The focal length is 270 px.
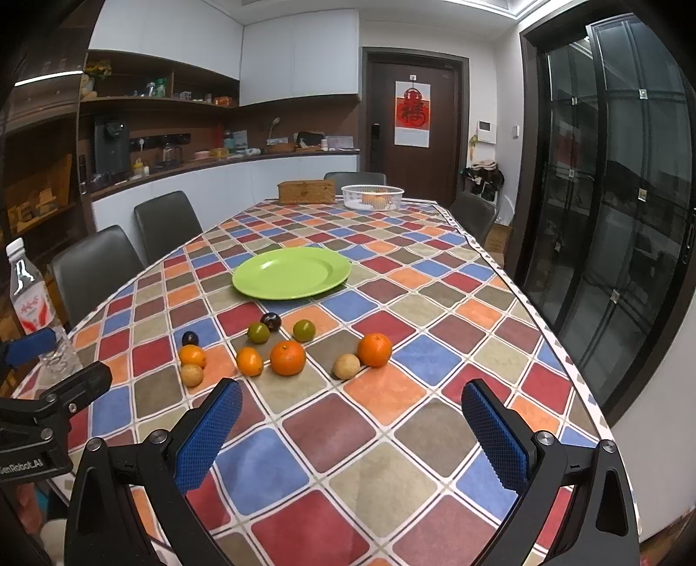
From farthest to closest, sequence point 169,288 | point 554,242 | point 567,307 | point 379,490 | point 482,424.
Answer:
point 554,242, point 567,307, point 169,288, point 379,490, point 482,424

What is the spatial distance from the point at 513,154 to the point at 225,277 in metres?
2.20

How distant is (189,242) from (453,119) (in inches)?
99.08

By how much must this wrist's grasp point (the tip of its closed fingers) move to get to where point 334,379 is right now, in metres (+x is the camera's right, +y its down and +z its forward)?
(-0.020, 0.051, 0.158)

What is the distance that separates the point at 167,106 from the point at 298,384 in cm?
206.4

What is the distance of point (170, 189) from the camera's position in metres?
1.10

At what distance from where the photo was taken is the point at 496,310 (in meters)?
0.41

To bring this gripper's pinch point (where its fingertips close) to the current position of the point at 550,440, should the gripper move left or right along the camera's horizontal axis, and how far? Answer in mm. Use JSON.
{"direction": "right", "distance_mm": 62}

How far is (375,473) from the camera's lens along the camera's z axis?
0.19 m

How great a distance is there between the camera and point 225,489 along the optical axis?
0.17 meters

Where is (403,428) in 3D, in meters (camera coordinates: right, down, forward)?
(0.048, 0.122, 0.232)

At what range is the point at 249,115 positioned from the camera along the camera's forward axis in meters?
1.97

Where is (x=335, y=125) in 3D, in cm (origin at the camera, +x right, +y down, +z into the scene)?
(-15.0, -154.5, 201.7)

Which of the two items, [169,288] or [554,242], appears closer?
[169,288]

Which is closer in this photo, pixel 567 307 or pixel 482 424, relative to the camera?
pixel 482 424

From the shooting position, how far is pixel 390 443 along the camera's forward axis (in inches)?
8.62

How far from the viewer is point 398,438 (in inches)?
8.78

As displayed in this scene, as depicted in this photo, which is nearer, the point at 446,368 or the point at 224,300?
the point at 446,368

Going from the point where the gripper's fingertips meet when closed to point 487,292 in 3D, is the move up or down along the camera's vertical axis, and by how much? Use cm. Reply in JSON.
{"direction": "up", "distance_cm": 5.1}

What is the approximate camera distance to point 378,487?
0.18m

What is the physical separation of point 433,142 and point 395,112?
0.46 meters

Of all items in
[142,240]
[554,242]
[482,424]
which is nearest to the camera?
[482,424]

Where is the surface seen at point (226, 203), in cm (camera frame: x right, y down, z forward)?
(-89.8, -69.0, 169.1)

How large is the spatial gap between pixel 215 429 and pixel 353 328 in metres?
0.29

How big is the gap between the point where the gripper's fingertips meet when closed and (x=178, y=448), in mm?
88

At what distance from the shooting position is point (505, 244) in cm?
190.7

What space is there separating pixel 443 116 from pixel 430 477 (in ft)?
9.10
